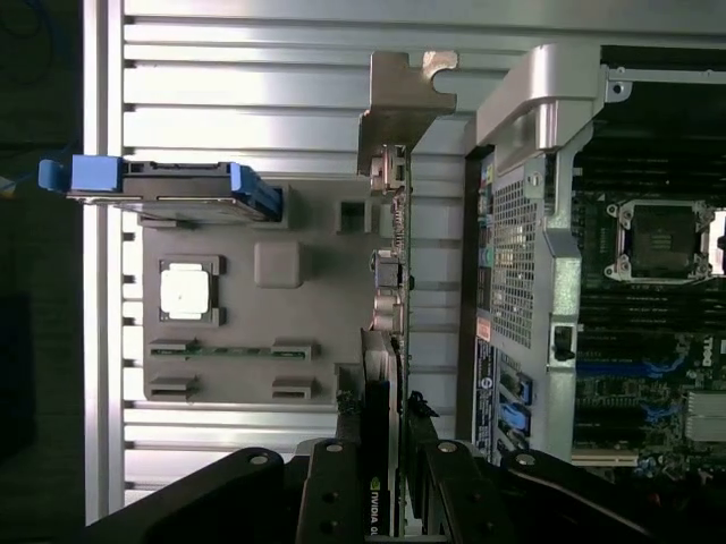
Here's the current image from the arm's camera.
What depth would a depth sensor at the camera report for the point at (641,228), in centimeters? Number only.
39.7
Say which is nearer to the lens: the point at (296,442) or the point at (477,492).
point at (477,492)
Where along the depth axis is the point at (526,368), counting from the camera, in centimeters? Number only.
28.4
